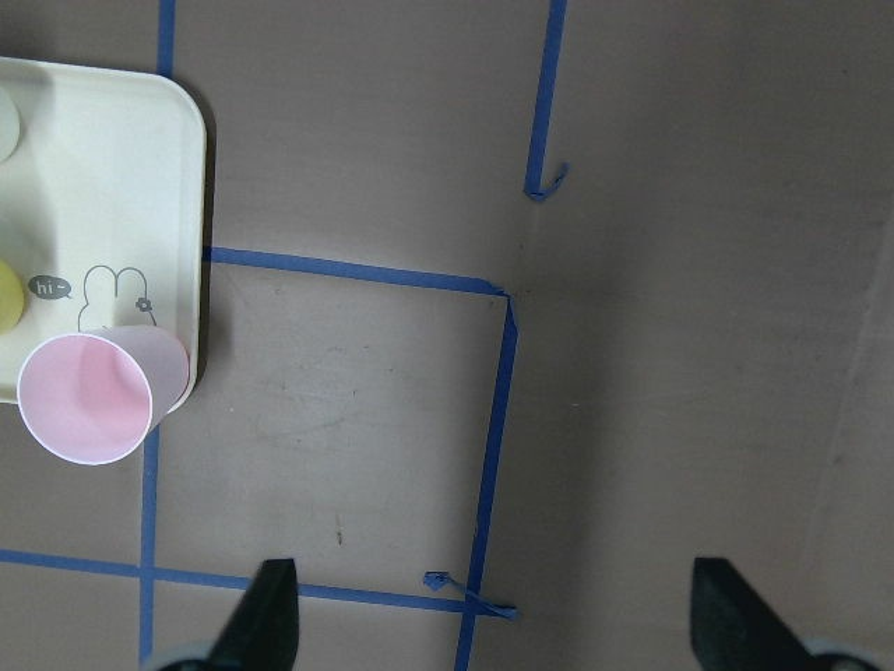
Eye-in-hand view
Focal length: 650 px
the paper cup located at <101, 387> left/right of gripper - left
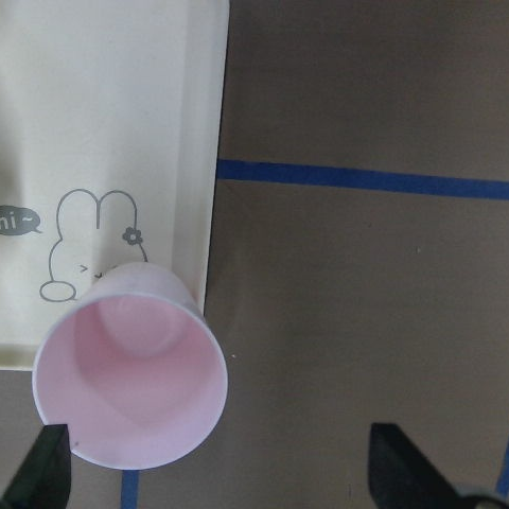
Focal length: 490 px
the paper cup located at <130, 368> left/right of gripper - left
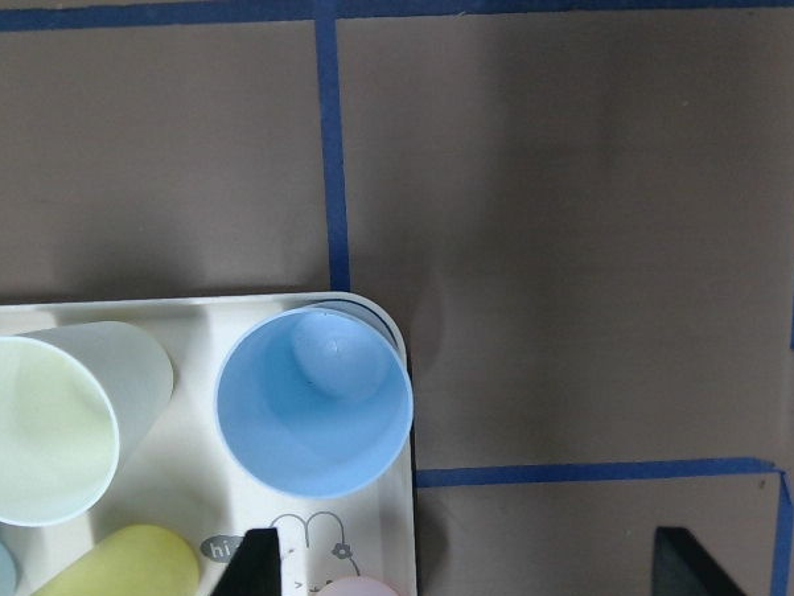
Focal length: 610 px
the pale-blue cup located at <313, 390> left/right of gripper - left
